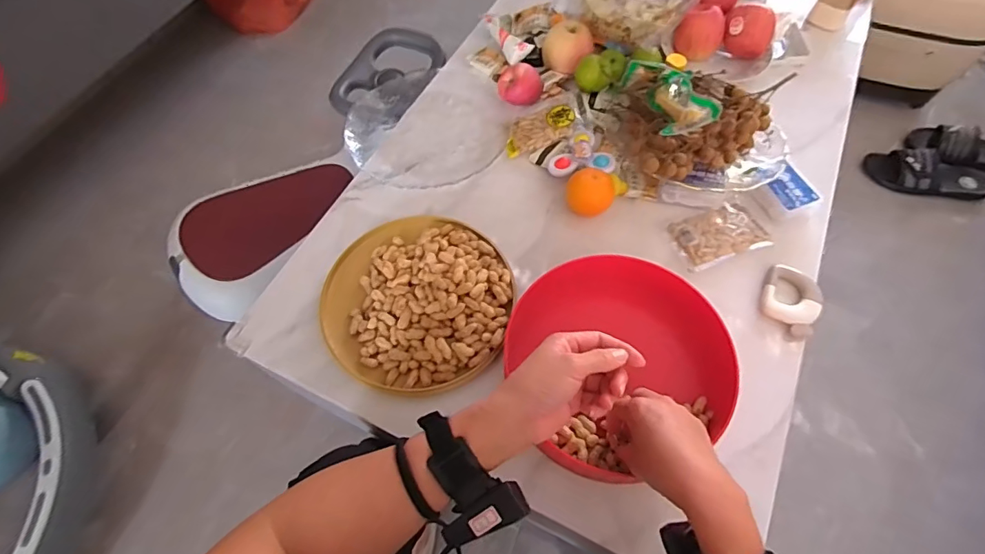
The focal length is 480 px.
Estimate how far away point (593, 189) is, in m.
0.63
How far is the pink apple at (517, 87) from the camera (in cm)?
75.2
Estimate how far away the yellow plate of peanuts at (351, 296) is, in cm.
59.0
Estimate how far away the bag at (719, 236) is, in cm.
65.2
